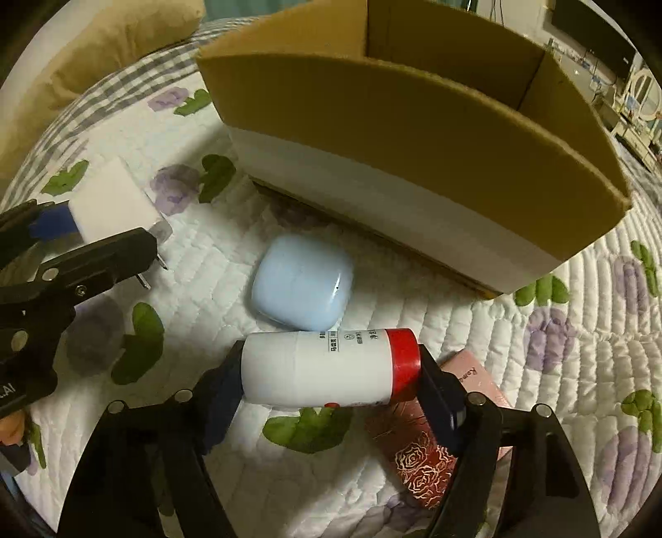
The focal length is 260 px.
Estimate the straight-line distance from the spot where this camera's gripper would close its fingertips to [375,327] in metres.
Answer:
0.026

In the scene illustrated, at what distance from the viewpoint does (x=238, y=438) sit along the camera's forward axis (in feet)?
0.352

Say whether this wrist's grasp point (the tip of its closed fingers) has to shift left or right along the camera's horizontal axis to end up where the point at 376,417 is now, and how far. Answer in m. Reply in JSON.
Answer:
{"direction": "right", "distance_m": 0.022}

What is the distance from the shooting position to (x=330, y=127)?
0.081m

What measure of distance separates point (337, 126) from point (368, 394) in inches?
4.11

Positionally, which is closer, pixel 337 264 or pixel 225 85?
pixel 225 85

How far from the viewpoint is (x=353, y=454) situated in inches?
4.29

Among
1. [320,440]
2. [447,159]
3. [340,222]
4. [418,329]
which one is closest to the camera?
[447,159]

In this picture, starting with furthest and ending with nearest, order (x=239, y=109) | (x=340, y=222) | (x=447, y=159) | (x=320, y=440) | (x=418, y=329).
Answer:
(x=340, y=222)
(x=418, y=329)
(x=320, y=440)
(x=239, y=109)
(x=447, y=159)

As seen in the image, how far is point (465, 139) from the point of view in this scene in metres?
0.058

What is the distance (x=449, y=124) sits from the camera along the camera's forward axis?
0.185ft

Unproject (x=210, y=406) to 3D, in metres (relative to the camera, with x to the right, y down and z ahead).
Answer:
(-0.039, 0.042, 0.069)

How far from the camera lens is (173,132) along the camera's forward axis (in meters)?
0.160

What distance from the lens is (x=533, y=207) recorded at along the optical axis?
6.1 cm

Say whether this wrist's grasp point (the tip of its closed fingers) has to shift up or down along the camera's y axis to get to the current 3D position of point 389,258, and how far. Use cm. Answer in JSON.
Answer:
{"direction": "up", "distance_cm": 4.8}

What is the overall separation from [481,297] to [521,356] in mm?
47

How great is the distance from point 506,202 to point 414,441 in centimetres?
11.3

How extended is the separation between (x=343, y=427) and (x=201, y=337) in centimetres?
9.1

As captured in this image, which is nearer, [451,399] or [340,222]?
[451,399]

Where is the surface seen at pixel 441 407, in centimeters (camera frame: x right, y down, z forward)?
(3.7, 4.4, 7.2)

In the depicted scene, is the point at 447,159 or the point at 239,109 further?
the point at 239,109

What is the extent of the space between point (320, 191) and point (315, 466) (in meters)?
0.141

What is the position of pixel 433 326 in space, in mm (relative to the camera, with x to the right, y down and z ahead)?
(58, 27, 134)

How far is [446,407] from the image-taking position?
0.069 meters

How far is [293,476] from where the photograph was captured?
0.102 m

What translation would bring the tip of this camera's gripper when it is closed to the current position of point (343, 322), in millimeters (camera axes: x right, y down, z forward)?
(6, -12, 8)

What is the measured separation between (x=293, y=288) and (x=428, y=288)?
77 mm
